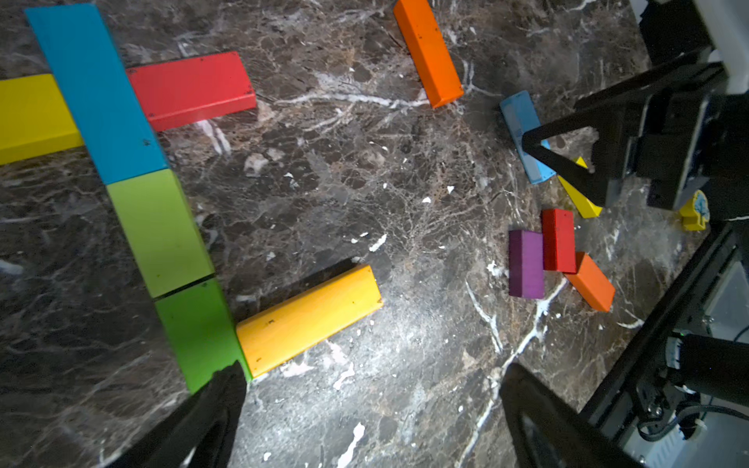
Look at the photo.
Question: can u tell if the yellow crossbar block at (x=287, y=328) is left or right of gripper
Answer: left

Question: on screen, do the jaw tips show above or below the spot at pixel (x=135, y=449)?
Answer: above

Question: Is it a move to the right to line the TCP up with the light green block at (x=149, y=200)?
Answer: no

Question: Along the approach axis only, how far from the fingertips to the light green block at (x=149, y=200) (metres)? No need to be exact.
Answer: 0.07 m

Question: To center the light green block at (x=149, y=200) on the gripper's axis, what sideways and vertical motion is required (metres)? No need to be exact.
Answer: 0.12 m left; 0.04 m up

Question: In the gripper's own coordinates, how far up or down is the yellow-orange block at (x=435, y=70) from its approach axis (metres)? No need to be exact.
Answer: 0.10 m up

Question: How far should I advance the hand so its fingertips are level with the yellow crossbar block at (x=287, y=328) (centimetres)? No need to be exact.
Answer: 5 cm

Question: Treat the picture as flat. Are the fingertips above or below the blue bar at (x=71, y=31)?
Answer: below

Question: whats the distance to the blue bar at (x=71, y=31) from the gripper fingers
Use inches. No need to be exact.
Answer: 8 in

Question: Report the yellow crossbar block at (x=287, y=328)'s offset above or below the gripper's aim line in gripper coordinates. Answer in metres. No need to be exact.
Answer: 0.04 m down

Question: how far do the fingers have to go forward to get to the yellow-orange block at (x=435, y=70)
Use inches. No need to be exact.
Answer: 8 in

